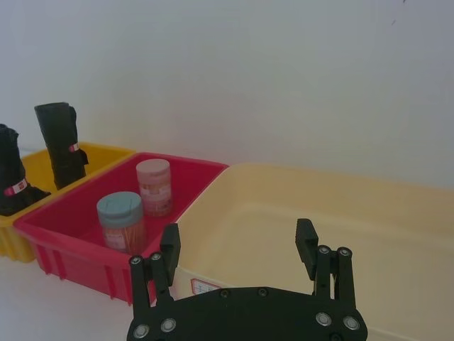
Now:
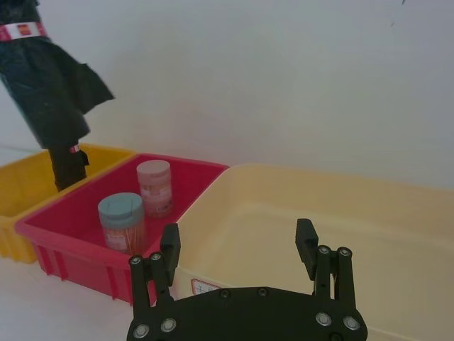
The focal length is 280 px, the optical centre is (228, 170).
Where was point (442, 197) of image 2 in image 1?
[443, 196]
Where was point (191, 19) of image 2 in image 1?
[190, 17]
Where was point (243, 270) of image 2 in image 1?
[243, 269]
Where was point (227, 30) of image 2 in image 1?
[227, 28]
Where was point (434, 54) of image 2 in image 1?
[435, 52]
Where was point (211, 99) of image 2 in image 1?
[211, 98]
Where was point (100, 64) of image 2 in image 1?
[99, 62]
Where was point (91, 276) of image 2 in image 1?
[90, 276]
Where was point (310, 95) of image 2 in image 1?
[310, 94]
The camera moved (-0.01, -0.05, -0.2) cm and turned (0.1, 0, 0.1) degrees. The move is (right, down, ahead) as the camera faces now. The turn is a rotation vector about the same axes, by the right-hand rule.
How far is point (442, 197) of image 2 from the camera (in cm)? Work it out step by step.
Same point in image 1: (443, 196)
Lens distortion: small
Corrected for the turn = (443, 196) rotated by (-0.1, 0, -0.1) degrees = (443, 196)
Disparity in x = 443 - 442 = 1 px, too small to triangulate
Estimated depth ~ 37.0 cm
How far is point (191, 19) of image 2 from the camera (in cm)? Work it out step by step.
Same point in image 1: (190, 17)
Lens distortion: small
Corrected for the turn = (190, 17) rotated by (-0.1, 0, -0.1) degrees = (190, 18)
Disparity in x = 190 - 191 = -1 px, too small to triangulate
Estimated depth ~ 45.7 cm
